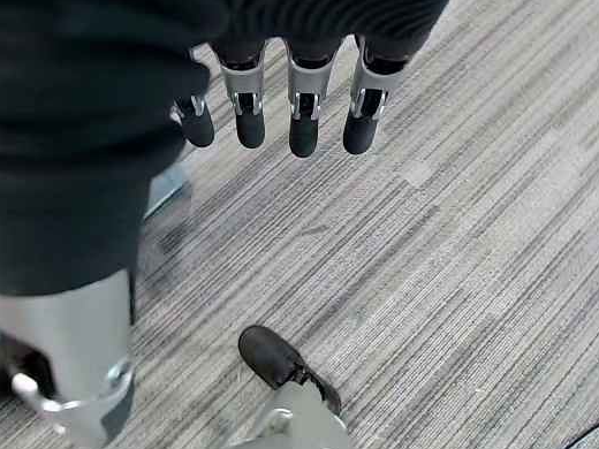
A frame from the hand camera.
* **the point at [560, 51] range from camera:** 703 millimeters
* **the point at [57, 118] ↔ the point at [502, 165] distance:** 704 millimeters
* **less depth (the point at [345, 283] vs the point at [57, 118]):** the point at [57, 118]
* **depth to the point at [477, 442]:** 515 millimeters
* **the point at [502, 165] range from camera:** 636 millimeters
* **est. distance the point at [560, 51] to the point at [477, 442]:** 690 millimeters
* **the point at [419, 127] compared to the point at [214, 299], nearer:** the point at [214, 299]
